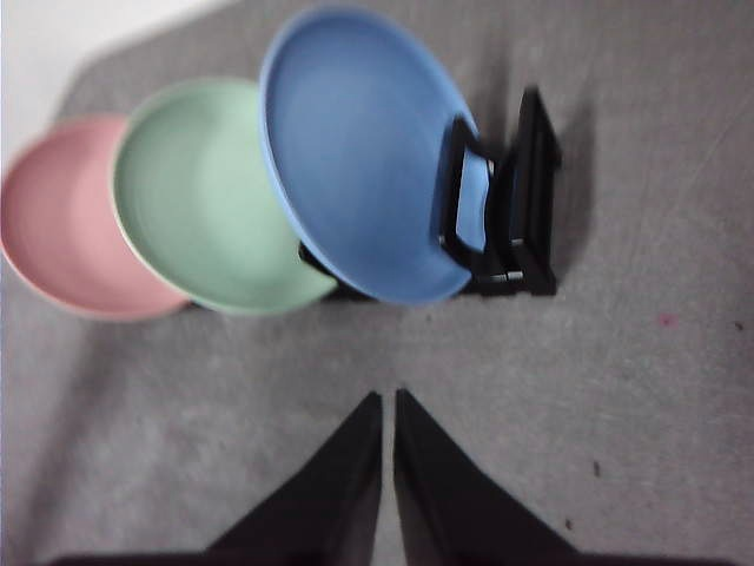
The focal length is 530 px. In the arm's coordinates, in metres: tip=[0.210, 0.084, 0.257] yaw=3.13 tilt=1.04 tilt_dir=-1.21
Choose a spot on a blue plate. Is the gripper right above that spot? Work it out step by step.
Blue plate: at (359, 103)
Spot straight below the gripper: (608, 531)
Gap right in the picture ≈ -0.079 m
Gap up in the picture ≈ 0.249 m
Picture right, in the arm's axes = (cos(yaw), sin(yaw)) = (cos(3.13), sin(3.13)) = (-1.000, 0.012)
Picture up, in the arm's axes = (-sin(yaw), cos(yaw)) = (-0.012, -1.000)
Move = gap right × picture right + gap up × picture up = -0.079 × (-1.000, 0.012) + 0.249 × (-0.012, -1.000) = (0.076, -0.250) m
Goal = tip + move = (0.210, 0.084) + (0.076, -0.250) = (0.286, -0.166) m
Distance to move = √(0.076² + (-0.250)²) = 0.261 m
Lined up (within 0.02 m)? 0.261 ≥ 0.02, so no
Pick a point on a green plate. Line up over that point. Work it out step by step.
Green plate: at (200, 215)
Spot straight below the gripper: (608, 531)
Gap right in the picture ≈ -0.237 m
Gap up in the picture ≈ 0.226 m
Picture right, in the arm's axes = (cos(yaw), sin(yaw)) = (cos(3.13), sin(3.13)) = (-1.000, 0.012)
Picture up, in the arm's axes = (-sin(yaw), cos(yaw)) = (-0.012, -1.000)
Move = gap right × picture right + gap up × picture up = -0.237 × (-1.000, 0.012) + 0.226 × (-0.012, -1.000) = (0.234, -0.229) m
Goal = tip + move = (0.210, 0.084) + (0.234, -0.229) = (0.444, -0.145) m
Distance to move = √(0.234² + (-0.229)²) = 0.327 m
Lined up before the move (within 0.02 m)? 0.327 ≥ 0.02, so no
